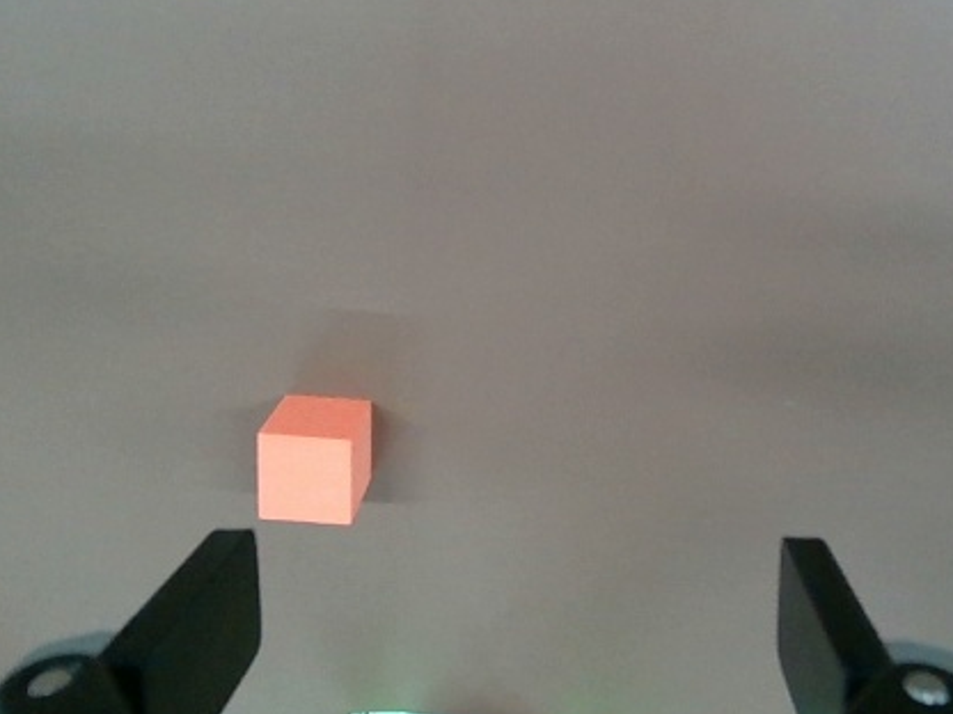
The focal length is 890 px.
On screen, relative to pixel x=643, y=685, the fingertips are higher.
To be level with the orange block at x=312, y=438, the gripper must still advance 39.2 cm.
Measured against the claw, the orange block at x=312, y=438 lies left.
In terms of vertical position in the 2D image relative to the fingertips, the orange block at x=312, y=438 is further up.
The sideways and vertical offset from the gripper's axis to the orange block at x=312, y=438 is 16.0 cm to the left and 12.0 cm down.
